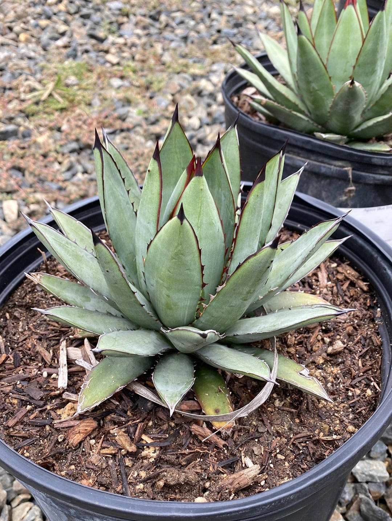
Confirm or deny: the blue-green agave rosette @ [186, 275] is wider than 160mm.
Yes

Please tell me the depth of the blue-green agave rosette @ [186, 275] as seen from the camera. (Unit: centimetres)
~49.5cm

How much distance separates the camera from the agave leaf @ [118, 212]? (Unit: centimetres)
~55.6cm

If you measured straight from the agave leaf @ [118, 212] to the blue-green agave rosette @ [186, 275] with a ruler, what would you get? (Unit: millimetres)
~92mm

